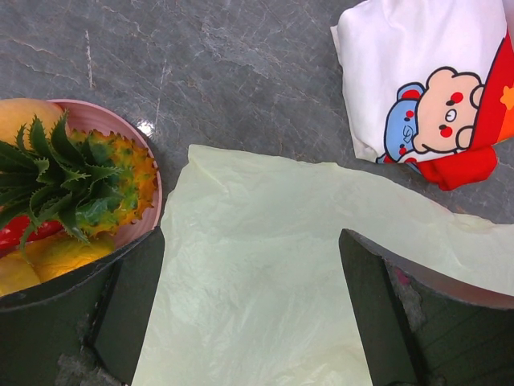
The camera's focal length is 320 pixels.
The distance between the lens and the white-and-red cartoon pouch at pixel <434, 80> is 13.9 inches.
Distance from the claw tips to the bag at pixel <297, 266> is estimated at 3.3 inches.
The side of the gripper that the white-and-red cartoon pouch at pixel <434, 80> is on is the right.
